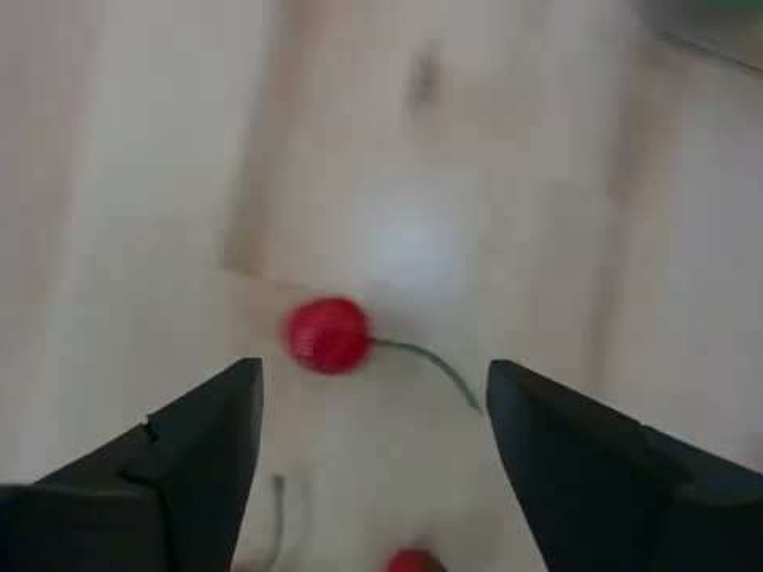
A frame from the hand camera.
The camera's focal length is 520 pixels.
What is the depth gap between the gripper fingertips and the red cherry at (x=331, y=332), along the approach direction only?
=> Close to 2.8 cm.
